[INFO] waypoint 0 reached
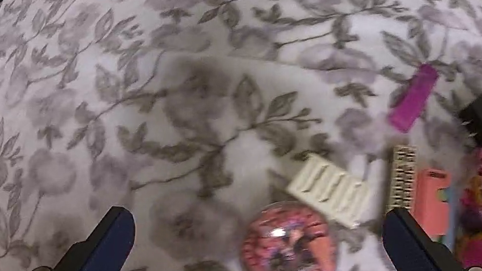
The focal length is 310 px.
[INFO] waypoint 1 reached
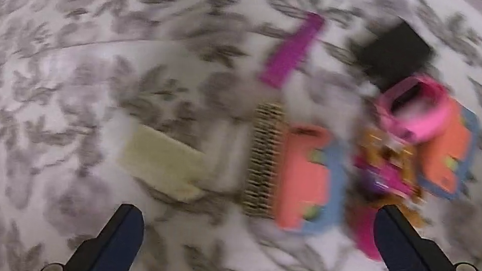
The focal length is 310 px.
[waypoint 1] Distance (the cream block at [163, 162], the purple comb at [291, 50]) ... 13.5 centimeters
